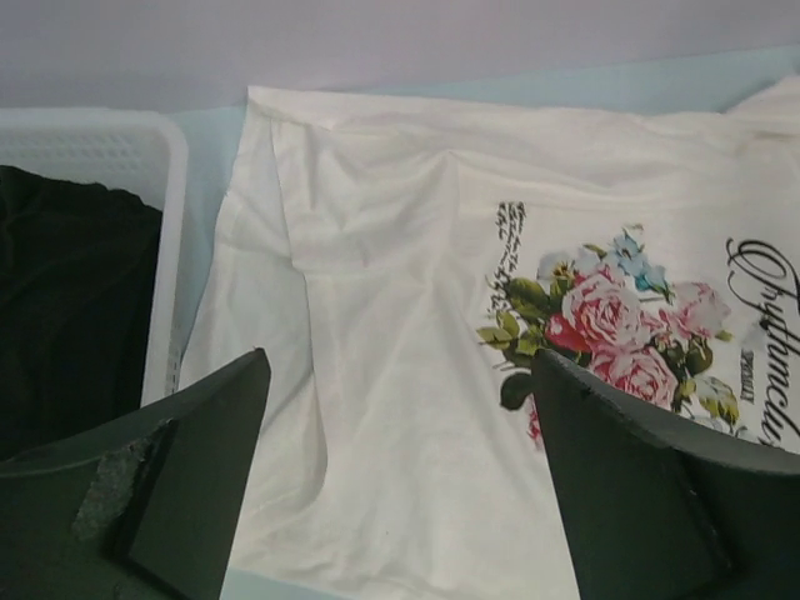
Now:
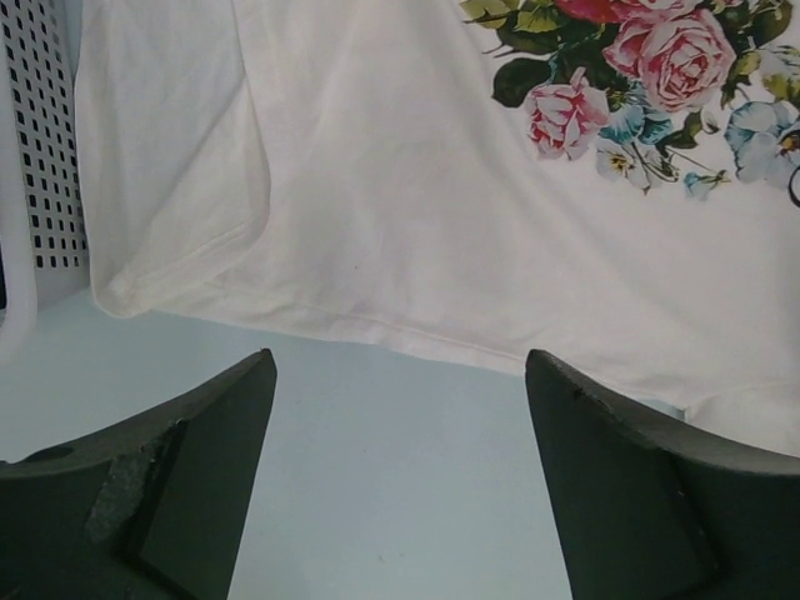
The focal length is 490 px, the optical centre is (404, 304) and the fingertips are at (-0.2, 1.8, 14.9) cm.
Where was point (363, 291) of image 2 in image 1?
[391, 555]
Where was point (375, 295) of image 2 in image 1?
[401, 559]
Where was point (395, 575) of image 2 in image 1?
out of view
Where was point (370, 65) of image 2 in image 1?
[408, 370]
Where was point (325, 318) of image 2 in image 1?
[357, 578]
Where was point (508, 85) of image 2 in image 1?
[511, 392]
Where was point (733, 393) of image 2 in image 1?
out of view
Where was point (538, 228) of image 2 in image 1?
[535, 509]
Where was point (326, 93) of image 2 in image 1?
[374, 390]
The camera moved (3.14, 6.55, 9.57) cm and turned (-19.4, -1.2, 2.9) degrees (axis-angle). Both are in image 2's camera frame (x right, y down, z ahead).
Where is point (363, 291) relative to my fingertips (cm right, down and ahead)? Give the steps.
In image 1: (391, 555)
Lens distortion: small
With the camera's turn undone = (391, 555) rotated by (19.4, 1.2, -2.9) degrees = (410, 371)
Disparity in y = 371 - 291 = 80 px
Pixels from centre = 371 - 304 = 67 px
Depth = (focal length · move down - pixels from centre · move ahead) / disparity = (490 · 6.55 - 67 · 9.57) / 80 = (3209.5 - 641.19) / 80 = 2568.31 / 80 = 32.1 cm
Right of the camera = (x - centre x) · depth / focal length = (363 - 404) · 32.1 / 490 = -2.7 cm
Down from the camera = (y - centre y) · depth / focal length = (291 - 304) · 32.1 / 490 = -0.9 cm
Offset = (right, down, depth) - fingertips = (-2.7, -0.9, 32.1) - (-0.2, 1.8, 14.9) = (-2.5, -2.7, 17.2) cm
Would closing now pinch that exact spot? no
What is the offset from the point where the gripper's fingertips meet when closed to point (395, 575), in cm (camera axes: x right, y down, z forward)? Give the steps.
In image 1: out of view, so can't triangulate
Estimated depth ≈ 33.6 cm
Right of the camera ≈ -0.6 cm
Down from the camera ≈ 18.8 cm
Offset = (right, down, depth) - fingertips = (-0.6, 18.8, 33.6) - (-0.2, 1.8, 14.9) = (-0.4, 17.0, 18.7) cm
Would closing now pinch that exact spot? no
